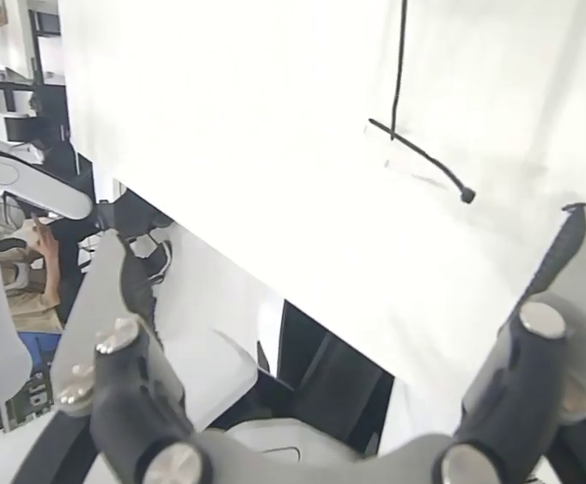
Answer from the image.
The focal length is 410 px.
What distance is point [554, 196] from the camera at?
approx. 13.9 centimetres

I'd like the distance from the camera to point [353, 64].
approx. 20.8 centimetres

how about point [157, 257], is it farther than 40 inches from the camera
yes

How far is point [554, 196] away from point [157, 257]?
approx. 244.2 centimetres

